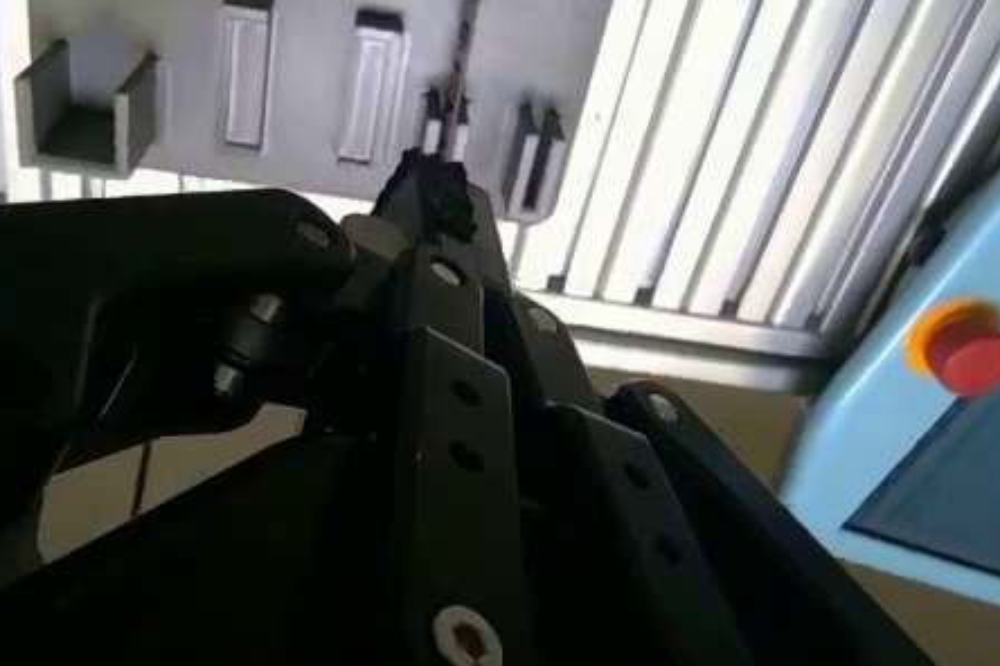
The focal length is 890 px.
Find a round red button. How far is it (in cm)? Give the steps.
Position in the image: (969, 354)
Edge pixels: (941, 326), (999, 383)
Apparent size = √((999 - 941)² + (383 - 326)²) = 81 px
Real size ≈ 3.0 cm
Distance = focal length × real size / apparent size = 890 × 3.0 / 81 = 33.0 cm
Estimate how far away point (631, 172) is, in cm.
35.9
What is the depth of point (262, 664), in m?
0.063
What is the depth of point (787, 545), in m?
0.097
